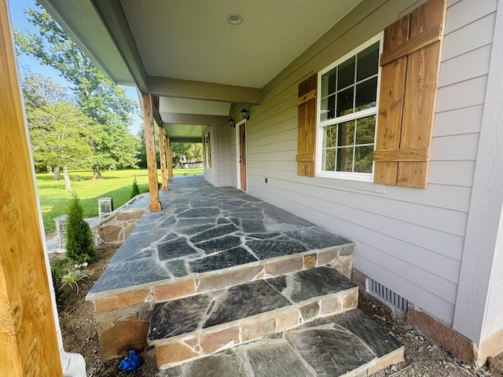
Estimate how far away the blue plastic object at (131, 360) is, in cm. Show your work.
Endpoints: (134, 350), (119, 369)
True span ≈ 18.1 cm
Apparent span = √((134 - 119)² + (369 - 350)²) = 24 px
Focal length ≈ 210 px
Depth = focal length · true span / apparent span = 210 · 18.1 / 24 = 158.4 cm
